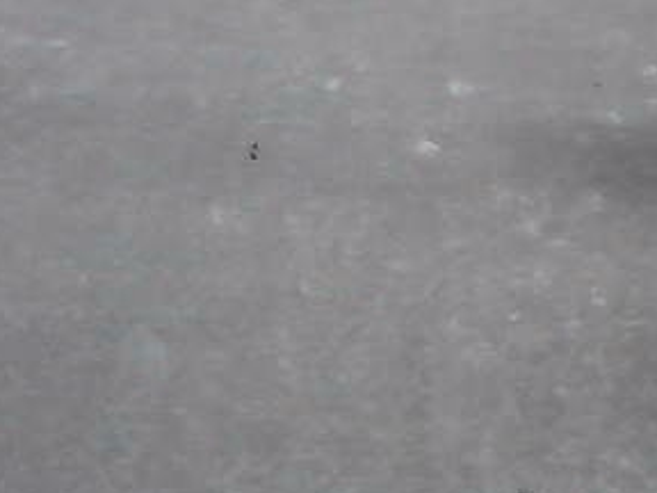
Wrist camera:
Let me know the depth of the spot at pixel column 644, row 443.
Maybe 30cm.

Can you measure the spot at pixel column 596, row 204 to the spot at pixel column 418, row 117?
Looks like 11cm.

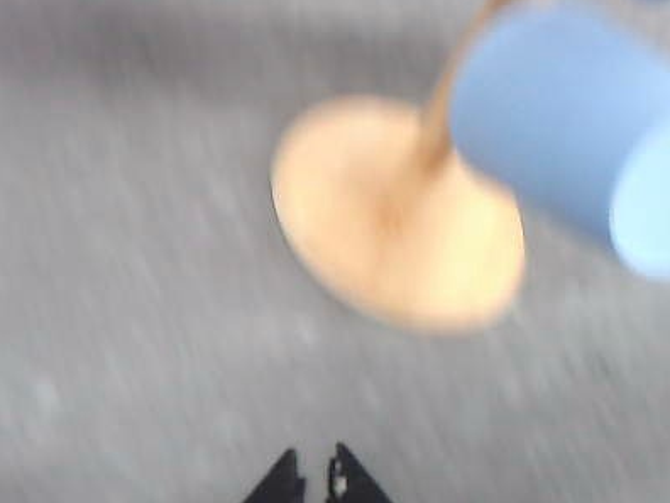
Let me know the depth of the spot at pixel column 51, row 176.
Maybe 39cm.

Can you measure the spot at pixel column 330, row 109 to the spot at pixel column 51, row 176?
Looks like 19cm.

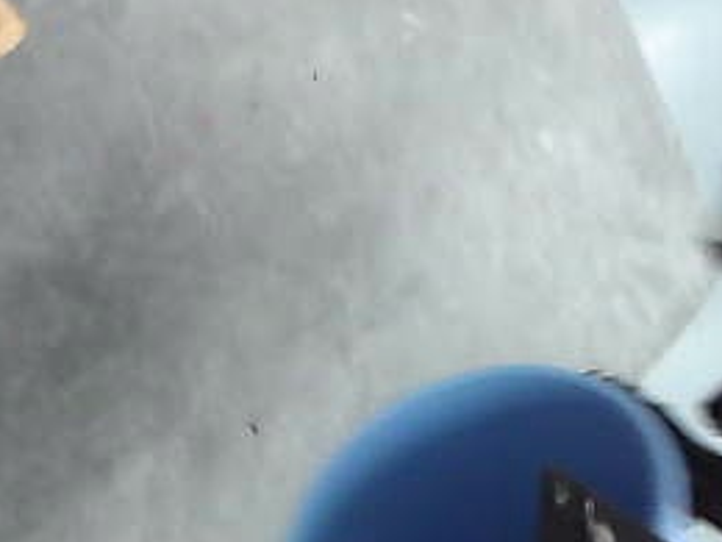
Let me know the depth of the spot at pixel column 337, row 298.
Maybe 59cm.

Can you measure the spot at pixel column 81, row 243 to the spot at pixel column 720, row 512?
Looks like 24cm.

